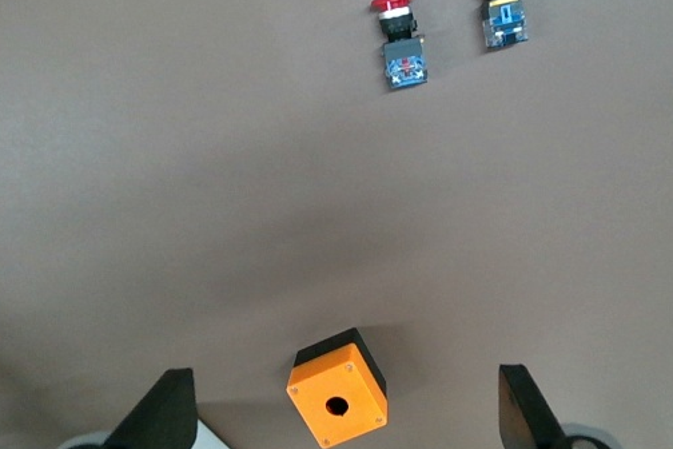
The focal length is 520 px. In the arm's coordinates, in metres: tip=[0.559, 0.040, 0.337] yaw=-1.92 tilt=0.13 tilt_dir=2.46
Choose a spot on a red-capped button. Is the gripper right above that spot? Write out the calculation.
Red-capped button: pixel (391, 2)
Spot straight below the gripper: (380, 167)
Error right in the picture ≈ 0.013 m
Error up in the picture ≈ 0.146 m
Picture right, in the arm's axes = (cos(yaw), sin(yaw)) = (cos(-1.92), sin(-1.92)) = (-0.342, -0.940)
Picture up, in the arm's axes = (-sin(yaw), cos(yaw)) = (0.940, -0.342)
Move = error right × picture right + error up × picture up = 0.013 × (-0.342, -0.940) + 0.146 × (0.940, -0.342) = (0.133, -0.062) m
Goal = tip + move = (0.559, 0.040) + (0.133, -0.062) = (0.692, -0.022) m
Distance to move = √(0.133² + (-0.062)²) = 0.147 m
Lined up (within 0.02 m)? 0.147 ≥ 0.02, so no
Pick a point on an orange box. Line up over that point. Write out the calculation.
Orange box: pixel (338, 386)
Spot straight below the gripper: (380, 167)
Error right in the picture ≈ -0.039 m
Error up in the picture ≈ -0.198 m
Picture right, in the arm's axes = (cos(yaw), sin(yaw)) = (cos(-1.92), sin(-1.92)) = (-0.342, -0.940)
Picture up, in the arm's axes = (-sin(yaw), cos(yaw)) = (0.940, -0.342)
Move = error right × picture right + error up × picture up = -0.039 × (-0.342, -0.940) + (-0.198) × (0.940, -0.342) = (-0.173, 0.104) m
Goal = tip + move = (0.559, 0.040) + (-0.173, 0.104) = (0.386, 0.144) m
Distance to move = √((-0.173)² + 0.104²) = 0.202 m
Lined up before moving (within 0.02 m)? 0.202 ≥ 0.02, so no
